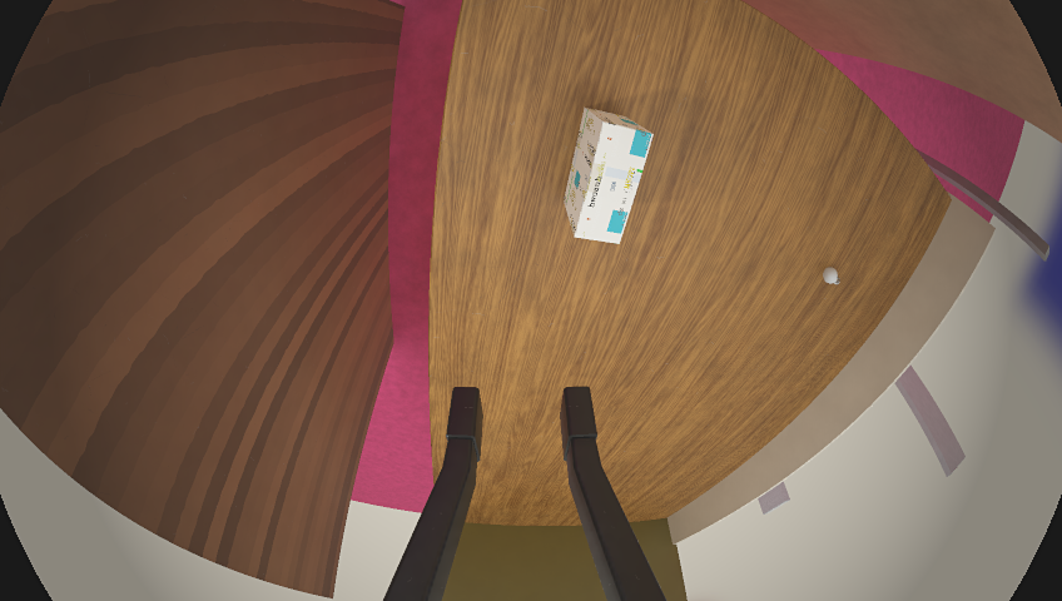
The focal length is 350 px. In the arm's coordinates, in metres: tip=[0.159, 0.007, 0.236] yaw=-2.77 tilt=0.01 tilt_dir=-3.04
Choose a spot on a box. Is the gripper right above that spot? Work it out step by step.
Box: at (605, 174)
Spot straight below the gripper: (518, 158)
Offset right in the image ≈ 0.071 m
Offset up in the image ≈ 0.012 m (measured parallel to the ground, though from here the point appears below the landing spot)
Image right, in the arm's axes = (cos(yaw), sin(yaw)) = (cos(-2.77), sin(-2.77)) = (-0.932, -0.363)
Image up, in the arm's axes = (-sin(yaw), cos(yaw)) = (0.363, -0.932)
Move = offset right × image right + offset up × image up = 0.071 × (-0.932, -0.363) + 0.012 × (0.363, -0.932) = (-0.062, -0.037) m
Goal = tip + move = (0.159, 0.007) + (-0.062, -0.037) = (0.097, -0.030) m
Distance to move = √((-0.062)² + (-0.037)²) = 0.072 m
Lined up (within 0.02 m)? 0.072 ≥ 0.02, so no
